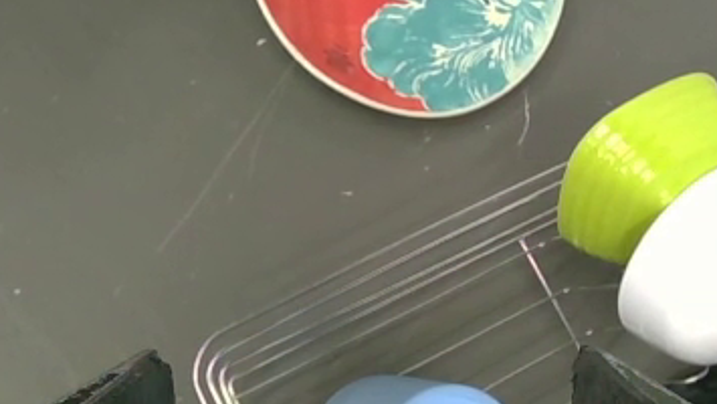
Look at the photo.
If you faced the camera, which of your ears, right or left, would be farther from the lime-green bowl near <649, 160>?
right
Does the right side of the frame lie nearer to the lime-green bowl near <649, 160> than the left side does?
yes
